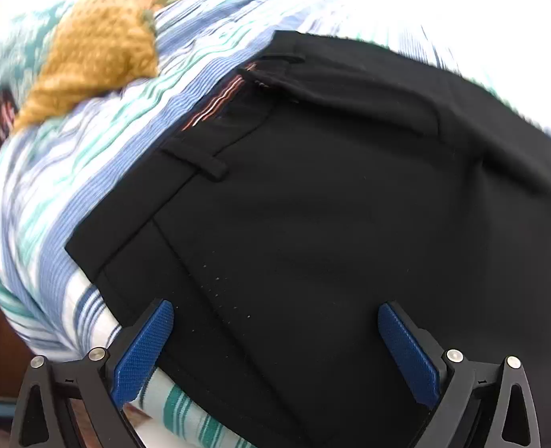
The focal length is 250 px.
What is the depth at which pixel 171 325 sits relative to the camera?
8.9cm

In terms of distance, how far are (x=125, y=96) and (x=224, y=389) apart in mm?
295

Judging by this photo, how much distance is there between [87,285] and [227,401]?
8.9 centimetres

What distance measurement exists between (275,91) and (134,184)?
0.123 m

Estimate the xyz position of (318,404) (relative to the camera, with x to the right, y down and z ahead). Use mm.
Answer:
(17, 69, 75)

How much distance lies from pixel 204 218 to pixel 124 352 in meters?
0.069

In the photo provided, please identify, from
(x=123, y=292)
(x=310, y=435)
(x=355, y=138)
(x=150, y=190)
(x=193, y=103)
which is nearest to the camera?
(x=310, y=435)

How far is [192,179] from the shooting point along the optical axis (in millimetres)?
126

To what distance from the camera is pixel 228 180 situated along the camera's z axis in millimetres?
126

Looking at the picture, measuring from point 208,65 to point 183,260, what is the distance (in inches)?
9.05

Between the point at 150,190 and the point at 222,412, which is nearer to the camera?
the point at 222,412

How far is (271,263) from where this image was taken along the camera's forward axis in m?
0.099

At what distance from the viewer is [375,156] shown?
0.135 m

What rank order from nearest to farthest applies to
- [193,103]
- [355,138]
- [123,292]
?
1. [123,292]
2. [355,138]
3. [193,103]

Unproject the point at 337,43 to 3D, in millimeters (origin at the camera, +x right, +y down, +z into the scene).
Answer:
(77, -224, 236)

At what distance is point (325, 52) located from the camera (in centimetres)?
20.6

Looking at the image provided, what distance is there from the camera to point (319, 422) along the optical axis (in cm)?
7.1

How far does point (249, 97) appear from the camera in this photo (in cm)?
17.7

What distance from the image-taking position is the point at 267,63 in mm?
196

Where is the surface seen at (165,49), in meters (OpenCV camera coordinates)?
(-0.175, -0.284, 0.292)

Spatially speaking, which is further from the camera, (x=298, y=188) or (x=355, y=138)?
(x=355, y=138)

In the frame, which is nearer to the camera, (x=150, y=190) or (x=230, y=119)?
(x=150, y=190)

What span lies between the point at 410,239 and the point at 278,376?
0.288ft
